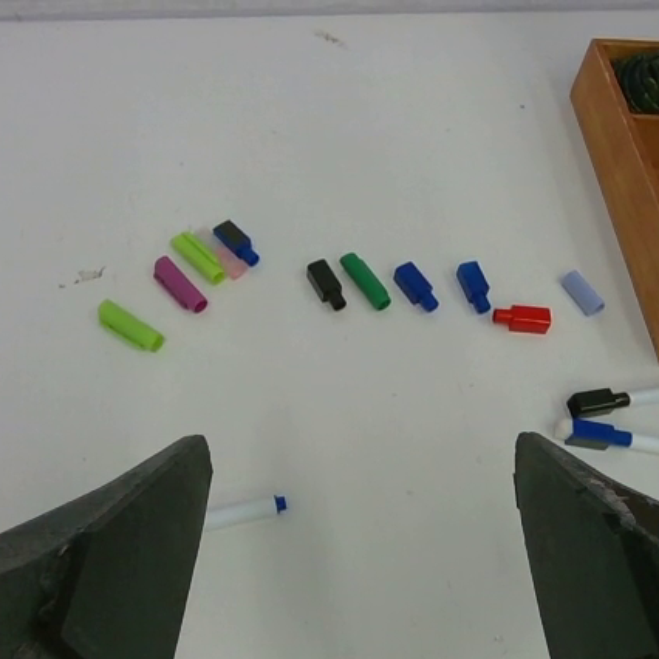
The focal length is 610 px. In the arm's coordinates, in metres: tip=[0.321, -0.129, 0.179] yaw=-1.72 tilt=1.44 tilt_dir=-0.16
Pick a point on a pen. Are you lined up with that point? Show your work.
Pen: at (588, 433)
Where the gripper would land if lowered vertically: (338, 591)
Gap right in the image ≈ 0.134 m
Gap up in the image ≈ 0.079 m
Image right, in the arm's axes = (cos(yaw), sin(yaw)) = (cos(-1.72), sin(-1.72)) = (-0.149, -0.989)
Image up, in the arm's axes = (-sin(yaw), cos(yaw)) = (0.989, -0.149)
Move = gap right · image right + gap up · image up = 0.134 · (-0.149, -0.989) + 0.079 · (0.989, -0.149) = (0.058, -0.144) m
New position = tip + move = (0.321, -0.129) + (0.058, -0.144) = (0.379, -0.273) m
Length of the move = √(0.058² + (-0.144)²) = 0.155 m
Lined up (within 0.02 m)? 0.155 ≥ 0.02, so no
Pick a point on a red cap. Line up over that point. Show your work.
Red cap: at (523, 317)
Where the gripper would land if lowered vertically: (338, 591)
Gap right in the image ≈ 0.108 m
Gap up in the image ≈ 0.155 m
Image right, in the arm's axes = (cos(yaw), sin(yaw)) = (cos(-1.72), sin(-1.72)) = (-0.149, -0.989)
Image up, in the arm's axes = (-sin(yaw), cos(yaw)) = (0.989, -0.149)
Move = gap right · image right + gap up · image up = 0.108 · (-0.149, -0.989) + 0.155 · (0.989, -0.149) = (0.137, -0.130) m
New position = tip + move = (0.321, -0.129) + (0.137, -0.130) = (0.458, -0.259) m
Length of the move = √(0.137² + (-0.130)²) = 0.189 m
Already lined up (within 0.02 m)? 0.189 ≥ 0.02, so no
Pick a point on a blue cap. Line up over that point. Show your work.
Blue cap: at (582, 293)
Where the gripper would land if lowered vertically: (338, 591)
Gap right in the image ≈ 0.151 m
Gap up in the image ≈ 0.178 m
Image right, in the arm's axes = (cos(yaw), sin(yaw)) = (cos(-1.72), sin(-1.72)) = (-0.149, -0.989)
Image up, in the arm's axes = (-sin(yaw), cos(yaw)) = (0.989, -0.149)
Move = gap right · image right + gap up · image up = 0.151 · (-0.149, -0.989) + 0.178 · (0.989, -0.149) = (0.154, -0.176) m
New position = tip + move = (0.321, -0.129) + (0.154, -0.176) = (0.475, -0.305) m
Length of the move = √(0.154² + (-0.176)²) = 0.234 m
Already lined up (within 0.02 m)? 0.234 ≥ 0.02, so no
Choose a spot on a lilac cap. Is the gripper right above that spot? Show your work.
Lilac cap: at (169, 274)
Where the gripper would land if lowered vertically: (338, 591)
Gap right in the image ≈ -0.105 m
Gap up in the image ≈ 0.177 m
Image right, in the arm's axes = (cos(yaw), sin(yaw)) = (cos(-1.72), sin(-1.72)) = (-0.149, -0.989)
Image up, in the arm's axes = (-sin(yaw), cos(yaw)) = (0.989, -0.149)
Move = gap right · image right + gap up · image up = -0.105 · (-0.149, -0.989) + 0.177 · (0.989, -0.149) = (0.191, 0.077) m
New position = tip + move = (0.321, -0.129) + (0.191, 0.077) = (0.512, -0.052) m
Length of the move = √(0.191² + 0.077²) = 0.206 m
Lined up (within 0.02 m)? 0.206 ≥ 0.02, so no
